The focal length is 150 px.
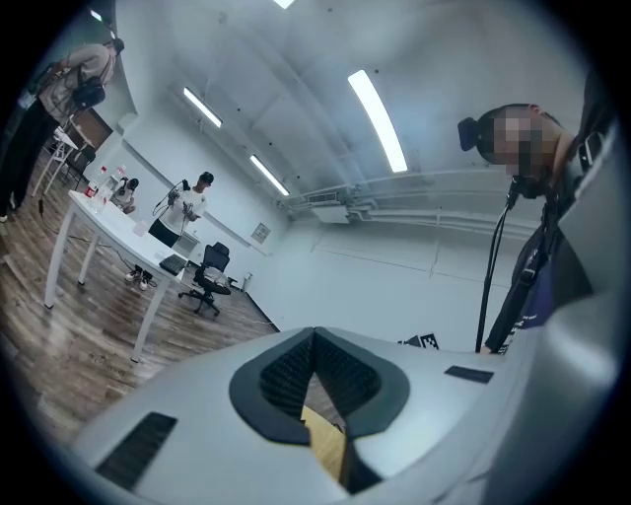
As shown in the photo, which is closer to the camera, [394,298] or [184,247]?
[394,298]

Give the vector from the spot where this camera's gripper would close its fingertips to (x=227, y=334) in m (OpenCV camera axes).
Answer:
(-1.355, 1.241, 1.735)

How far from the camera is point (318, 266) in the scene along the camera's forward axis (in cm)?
364.4

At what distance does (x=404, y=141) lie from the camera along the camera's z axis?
203.2cm

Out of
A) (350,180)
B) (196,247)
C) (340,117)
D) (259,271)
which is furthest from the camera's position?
(259,271)

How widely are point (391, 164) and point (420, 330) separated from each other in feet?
7.879

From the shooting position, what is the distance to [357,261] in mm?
3095

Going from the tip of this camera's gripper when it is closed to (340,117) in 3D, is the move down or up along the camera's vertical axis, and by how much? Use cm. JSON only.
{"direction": "up", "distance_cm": 238.0}

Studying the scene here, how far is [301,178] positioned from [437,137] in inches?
130.96

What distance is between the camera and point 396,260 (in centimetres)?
259.6

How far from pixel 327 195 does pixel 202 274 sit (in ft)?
9.709

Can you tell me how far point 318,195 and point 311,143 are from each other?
121.1 cm

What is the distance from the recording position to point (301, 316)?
3107 millimetres

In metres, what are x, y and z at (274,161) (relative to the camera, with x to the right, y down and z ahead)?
(-1.118, -2.313, 3.499)

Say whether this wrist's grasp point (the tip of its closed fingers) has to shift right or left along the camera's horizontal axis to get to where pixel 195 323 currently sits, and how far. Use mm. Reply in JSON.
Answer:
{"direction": "left", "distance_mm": 1661}

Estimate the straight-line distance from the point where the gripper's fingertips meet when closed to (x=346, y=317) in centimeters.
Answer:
278.2

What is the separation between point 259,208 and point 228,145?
2.294 meters

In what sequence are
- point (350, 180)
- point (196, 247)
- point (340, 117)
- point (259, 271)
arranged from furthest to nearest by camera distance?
point (259, 271)
point (196, 247)
point (350, 180)
point (340, 117)

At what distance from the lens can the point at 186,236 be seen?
3.241 meters

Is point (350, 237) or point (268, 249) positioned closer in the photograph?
point (350, 237)

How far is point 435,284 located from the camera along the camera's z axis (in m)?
1.975

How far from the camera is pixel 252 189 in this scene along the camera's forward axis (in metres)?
4.628

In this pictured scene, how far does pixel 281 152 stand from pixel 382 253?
3.475 metres

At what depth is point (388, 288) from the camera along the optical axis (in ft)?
7.895

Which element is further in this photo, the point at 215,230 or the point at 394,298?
the point at 215,230

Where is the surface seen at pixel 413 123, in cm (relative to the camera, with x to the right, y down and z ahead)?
(154.6, -200.7, 169.5)

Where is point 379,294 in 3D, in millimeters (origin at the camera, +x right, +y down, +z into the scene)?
(1101, 810, 2455)
